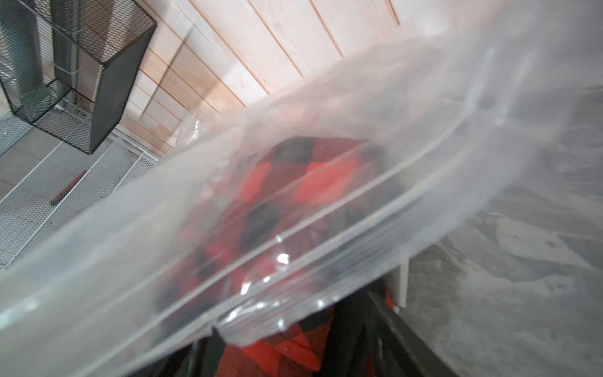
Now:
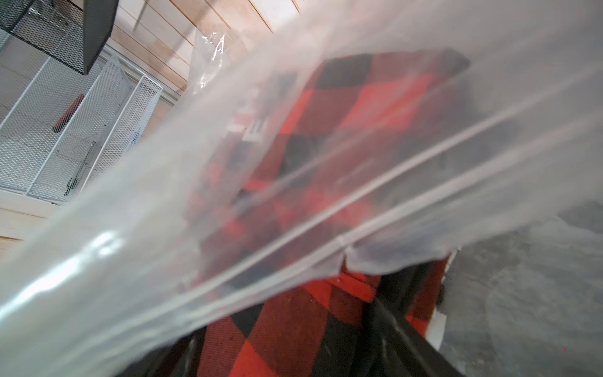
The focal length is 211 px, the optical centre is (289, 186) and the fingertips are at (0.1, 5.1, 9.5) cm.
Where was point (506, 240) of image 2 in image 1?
[443, 294]
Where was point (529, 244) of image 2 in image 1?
[460, 296]
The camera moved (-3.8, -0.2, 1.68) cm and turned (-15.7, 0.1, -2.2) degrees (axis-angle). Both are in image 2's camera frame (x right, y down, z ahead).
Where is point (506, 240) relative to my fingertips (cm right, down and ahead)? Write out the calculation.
In image 1: (443, 294)
Lens distortion: small
With the camera's turn undone = (443, 294) rotated by (15.7, -0.1, 2.2) degrees = (425, 234)
Parallax in x = 425 - 506 = -81 px
Pixels from centre = 425 - 289 = 136 px
Depth = (focal length × move right - pixels from centre × move ahead) / parallax = (211 × (-3.8) - 136 × 1.68) / (-81) = (-801.8 - 228.48) / (-81) = -1030.28 / (-81) = 12.7 cm
Right of the camera ≈ 13.2 cm
Down from the camera ≈ 3.1 cm
Offset = (right, down, depth) - fingertips = (13.2, 3.1, 12.7) - (0.1, 5.1, 9.5) = (13.1, -2.0, 3.2) cm
Is that point where the fingertips would close? no
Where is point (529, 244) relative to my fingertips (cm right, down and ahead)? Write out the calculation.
In image 1: (460, 296)
Lens distortion: small
With the camera's turn undone = (460, 296) rotated by (15.7, -0.1, 2.2) degrees = (440, 236)
Parallax in x = 440 - 529 = -89 px
Pixels from centre = 440 - 289 = 151 px
Depth = (focal length × move right - pixels from centre × move ahead) / parallax = (211 × (-3.8) - 151 × 1.68) / (-89) = (-801.8 - 253.68) / (-89) = -1055.48 / (-89) = 11.9 cm
Right of the camera ≈ 13.6 cm
Down from the camera ≈ 3.1 cm
Offset = (right, down, depth) - fingertips = (13.6, 3.1, 11.9) - (0.1, 5.1, 9.5) = (13.5, -2.0, 2.4) cm
Is that point where the fingertips would close? no
